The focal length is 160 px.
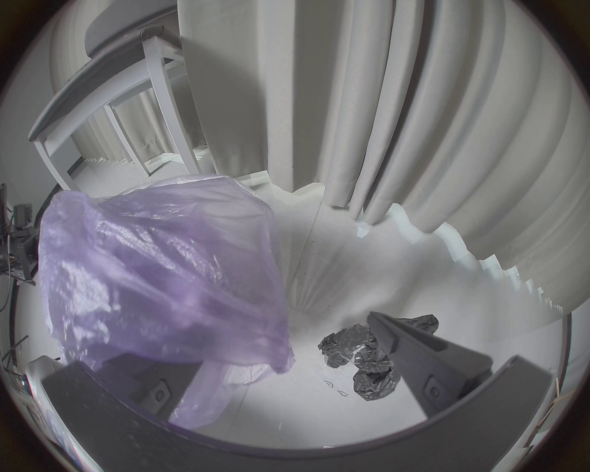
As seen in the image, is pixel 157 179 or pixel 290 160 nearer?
pixel 290 160

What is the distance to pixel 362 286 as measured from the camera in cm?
31.8

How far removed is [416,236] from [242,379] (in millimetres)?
539

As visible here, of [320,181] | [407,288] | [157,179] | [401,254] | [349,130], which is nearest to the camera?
[349,130]

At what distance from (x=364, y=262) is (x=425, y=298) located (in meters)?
0.179

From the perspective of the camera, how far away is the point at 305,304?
0.300m

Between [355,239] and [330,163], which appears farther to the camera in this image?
[355,239]

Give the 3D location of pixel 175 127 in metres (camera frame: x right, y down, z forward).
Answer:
(-0.222, -0.203, 0.215)

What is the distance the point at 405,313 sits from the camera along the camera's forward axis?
281 mm

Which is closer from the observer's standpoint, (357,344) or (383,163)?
(357,344)

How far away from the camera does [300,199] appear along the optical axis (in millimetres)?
448

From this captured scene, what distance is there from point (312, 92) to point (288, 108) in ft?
0.182

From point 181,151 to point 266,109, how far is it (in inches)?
8.21

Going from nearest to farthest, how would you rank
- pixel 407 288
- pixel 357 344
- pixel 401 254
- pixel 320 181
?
pixel 357 344 → pixel 407 288 → pixel 401 254 → pixel 320 181

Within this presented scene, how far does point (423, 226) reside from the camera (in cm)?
36.0

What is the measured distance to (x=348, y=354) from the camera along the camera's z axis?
0.171 m

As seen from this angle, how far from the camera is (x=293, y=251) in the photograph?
0.364m

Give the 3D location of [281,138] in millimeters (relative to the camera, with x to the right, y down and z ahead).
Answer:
(-29, -214, 314)

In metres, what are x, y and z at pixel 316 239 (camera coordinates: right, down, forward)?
(0.053, 0.007, 0.379)

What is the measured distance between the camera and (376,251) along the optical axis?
1.188 feet

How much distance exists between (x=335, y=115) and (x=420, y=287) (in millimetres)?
438

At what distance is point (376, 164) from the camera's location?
9.95 inches

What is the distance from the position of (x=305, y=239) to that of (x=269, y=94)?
330mm
